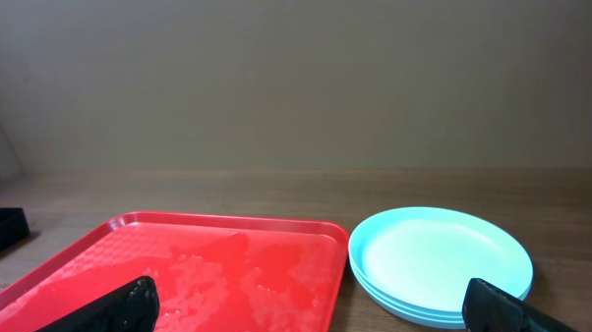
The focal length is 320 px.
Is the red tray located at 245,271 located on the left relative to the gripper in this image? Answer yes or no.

yes

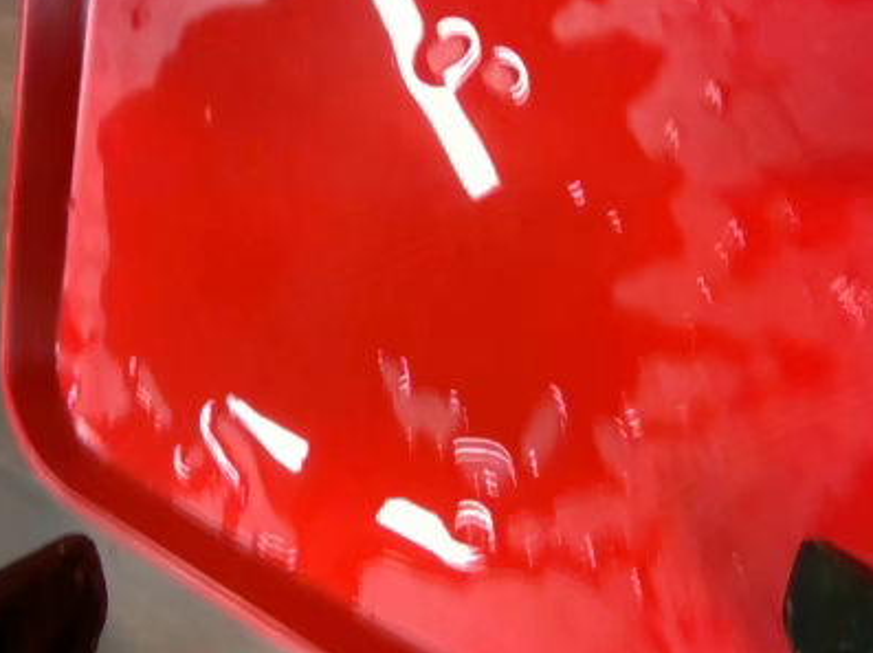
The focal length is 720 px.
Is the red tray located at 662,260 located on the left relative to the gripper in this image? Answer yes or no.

no

